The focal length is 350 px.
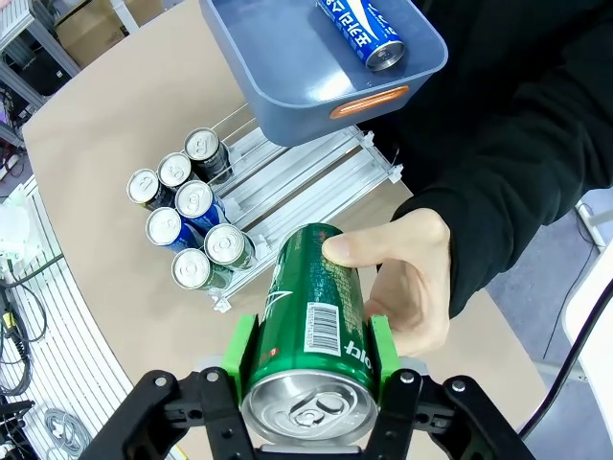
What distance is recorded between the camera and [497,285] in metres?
1.455

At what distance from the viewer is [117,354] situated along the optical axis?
537 mm

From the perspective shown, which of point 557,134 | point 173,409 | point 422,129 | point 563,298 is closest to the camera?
point 173,409

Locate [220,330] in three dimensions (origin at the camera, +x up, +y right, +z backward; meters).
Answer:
(-0.149, -0.138, -0.542)

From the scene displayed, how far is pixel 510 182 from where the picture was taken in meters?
0.235

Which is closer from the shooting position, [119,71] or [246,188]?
[246,188]

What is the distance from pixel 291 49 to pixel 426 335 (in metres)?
0.336

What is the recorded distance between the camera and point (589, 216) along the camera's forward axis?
141.2 cm

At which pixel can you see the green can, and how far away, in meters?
(311,331), 0.114 meters

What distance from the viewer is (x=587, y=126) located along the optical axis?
247mm

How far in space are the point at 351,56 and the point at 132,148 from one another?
18.23 inches

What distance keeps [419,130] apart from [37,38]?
1.695 m

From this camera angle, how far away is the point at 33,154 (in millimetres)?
613

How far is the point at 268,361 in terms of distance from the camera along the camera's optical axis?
10.6 cm

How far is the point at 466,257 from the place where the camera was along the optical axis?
0.220 meters

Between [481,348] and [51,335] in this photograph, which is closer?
[481,348]

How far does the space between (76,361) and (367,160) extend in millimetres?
786

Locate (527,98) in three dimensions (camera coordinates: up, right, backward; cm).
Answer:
(15.2, 24.0, -29.6)
